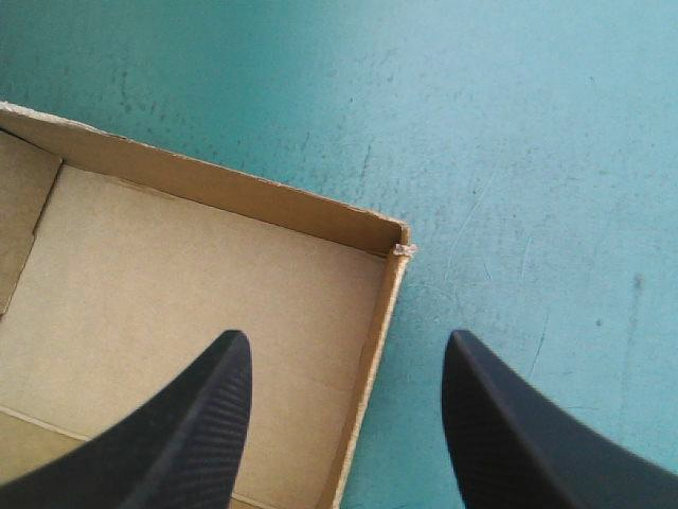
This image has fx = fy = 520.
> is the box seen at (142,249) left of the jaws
Yes.
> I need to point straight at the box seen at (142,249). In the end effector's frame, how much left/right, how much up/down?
143 mm to the left; 74 mm down.
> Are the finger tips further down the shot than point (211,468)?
No.
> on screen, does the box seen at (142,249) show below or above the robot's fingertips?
Above.
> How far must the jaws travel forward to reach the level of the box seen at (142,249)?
245 mm.
